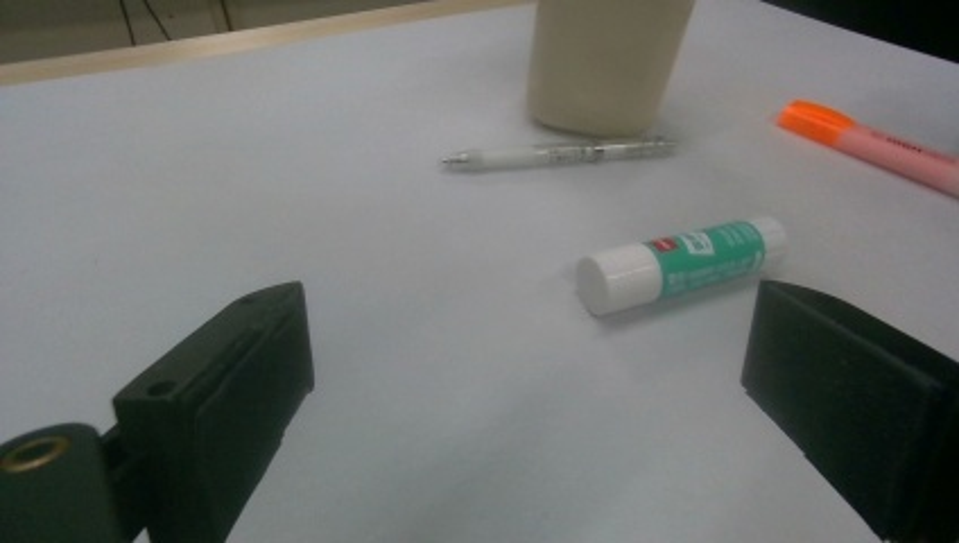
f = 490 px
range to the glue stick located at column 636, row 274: 0.197 m.
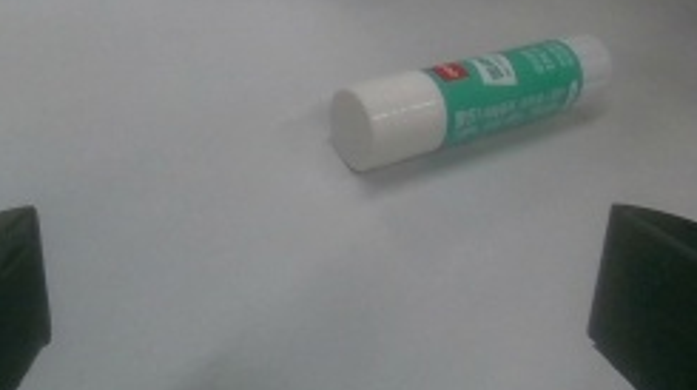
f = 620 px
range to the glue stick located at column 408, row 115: 0.178 m.
